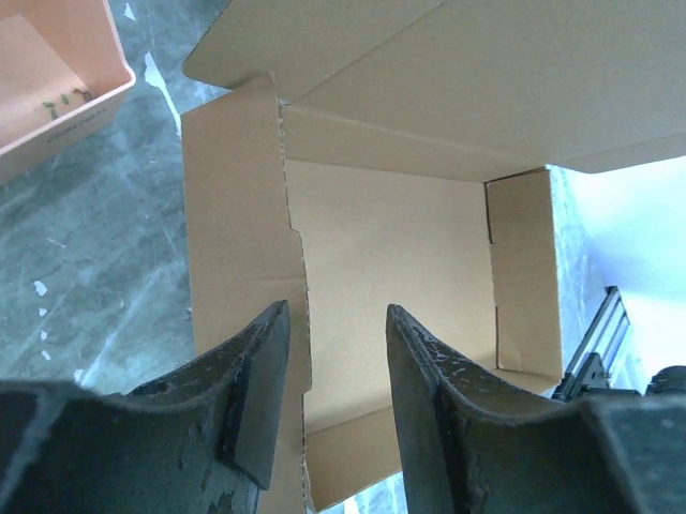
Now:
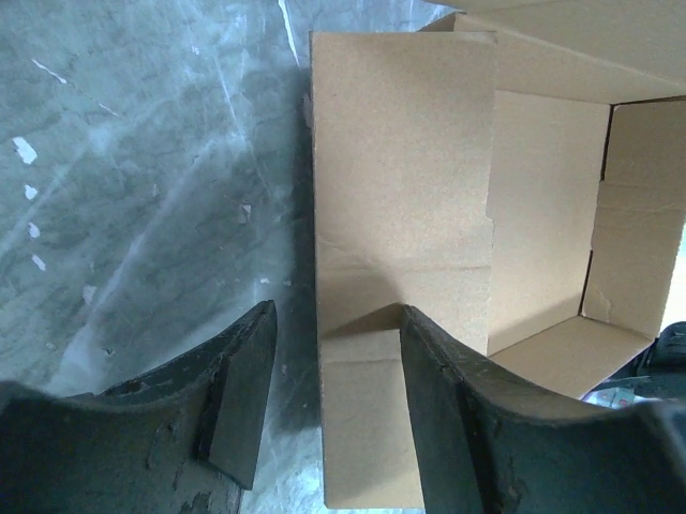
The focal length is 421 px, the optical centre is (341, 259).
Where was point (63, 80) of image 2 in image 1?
[64, 246]
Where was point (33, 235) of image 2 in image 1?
[43, 337]
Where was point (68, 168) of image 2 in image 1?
[65, 295]
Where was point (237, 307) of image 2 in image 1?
hidden
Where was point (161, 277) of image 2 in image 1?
[128, 361]
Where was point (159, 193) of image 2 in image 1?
[125, 305]
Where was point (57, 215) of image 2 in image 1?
[58, 324]
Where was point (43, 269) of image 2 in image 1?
[48, 359]
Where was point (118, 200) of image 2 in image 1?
[97, 312]
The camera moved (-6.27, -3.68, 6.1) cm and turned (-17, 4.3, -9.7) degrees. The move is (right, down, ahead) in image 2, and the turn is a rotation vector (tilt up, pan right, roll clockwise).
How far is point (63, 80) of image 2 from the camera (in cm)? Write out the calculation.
Match in image 1: (64, 246)
Lens distortion: small
Corrected for the turn = (64, 246) rotated by (17, -4.3, 9.7) degrees = (11, 54)
Parallax in x = 11 - 63 = -52 px
Pixels from centre = 11 - 341 = -330 px
Depth = (focal length * move right - pixels from centre * move ahead) / parallax = (421 * (-6.27) - (-330) * 6.1) / (-52) = (-2639.67 - (-2013)) / (-52) = -626.67 / (-52) = 12.1 cm
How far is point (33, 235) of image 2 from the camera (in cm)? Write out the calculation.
Match in image 1: (43, 337)
Lens distortion: small
Corrected for the turn = (43, 337) rotated by (17, -4.3, 9.7) degrees = (-8, 155)
Parallax in y = 155 - 235 = -80 px
Pixels from centre = 155 - 259 = -104 px
Depth = (focal length * move down - pixels from centre * move ahead) / parallax = (421 * (-3.68) - (-104) * 6.1) / (-80) = (-1549.28 - (-634.4)) / (-80) = -914.88 / (-80) = 11.4 cm
